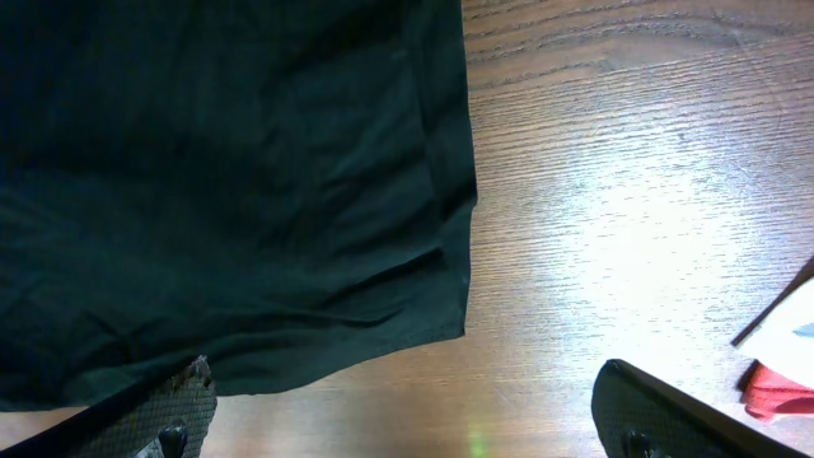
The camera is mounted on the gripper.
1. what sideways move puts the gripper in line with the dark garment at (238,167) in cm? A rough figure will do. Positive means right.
-8
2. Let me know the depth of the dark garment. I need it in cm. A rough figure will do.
19
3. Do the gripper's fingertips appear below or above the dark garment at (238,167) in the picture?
below
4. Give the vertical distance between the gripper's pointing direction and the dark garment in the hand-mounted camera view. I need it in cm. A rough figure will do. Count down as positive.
-2
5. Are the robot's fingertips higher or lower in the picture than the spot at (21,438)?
higher
